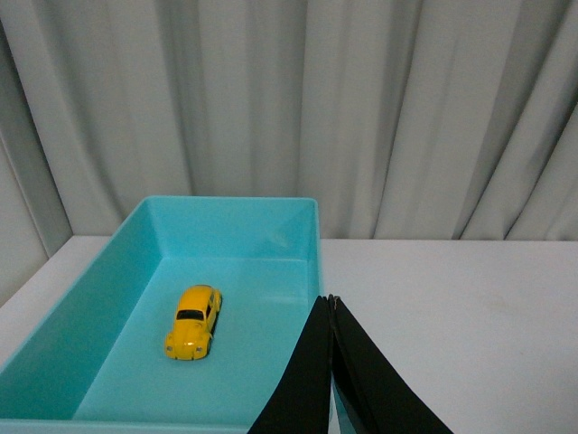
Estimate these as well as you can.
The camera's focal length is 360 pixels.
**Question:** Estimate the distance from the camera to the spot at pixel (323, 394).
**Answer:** 6.5 centimetres.

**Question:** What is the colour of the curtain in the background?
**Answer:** Light grey

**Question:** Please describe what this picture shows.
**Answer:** The picture shows a yellow toy car inside an open turquoise box on a white surface, with a pale curtain behind it and a dark, pointed gripper in the foreground.

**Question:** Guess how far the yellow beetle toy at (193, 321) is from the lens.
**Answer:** 38.8 centimetres.

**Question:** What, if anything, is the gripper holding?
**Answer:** The gripper is not holding anything.

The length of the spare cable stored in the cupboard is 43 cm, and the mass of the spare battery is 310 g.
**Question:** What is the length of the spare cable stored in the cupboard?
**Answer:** The length of the spare cable is 43 cm.

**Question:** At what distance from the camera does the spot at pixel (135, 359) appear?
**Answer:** 38.7 centimetres.

